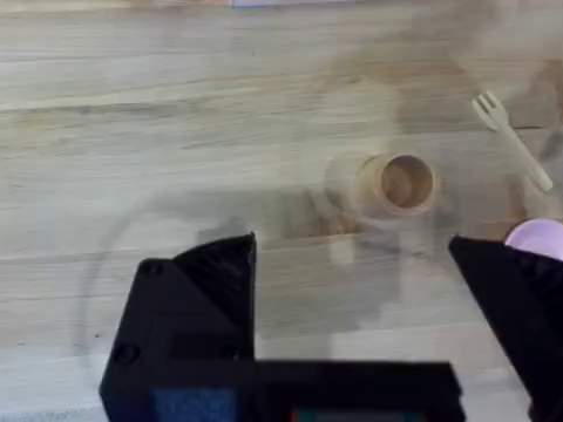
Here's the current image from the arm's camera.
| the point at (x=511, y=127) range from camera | 0.430 m |
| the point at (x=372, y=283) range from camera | 0.407 m |
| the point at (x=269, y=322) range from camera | 0.395 m |
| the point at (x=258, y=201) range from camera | 0.401 m |
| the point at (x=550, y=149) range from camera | 0.433 m |
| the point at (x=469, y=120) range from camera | 0.427 m |
